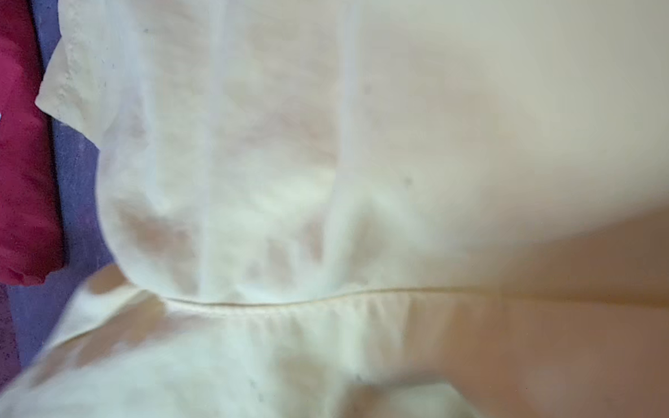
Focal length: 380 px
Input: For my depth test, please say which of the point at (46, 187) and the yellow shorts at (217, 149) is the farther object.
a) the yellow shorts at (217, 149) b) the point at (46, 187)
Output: b
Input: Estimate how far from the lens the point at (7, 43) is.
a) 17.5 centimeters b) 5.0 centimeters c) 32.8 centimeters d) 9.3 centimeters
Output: c
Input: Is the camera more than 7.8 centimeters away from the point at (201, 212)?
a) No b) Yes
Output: b
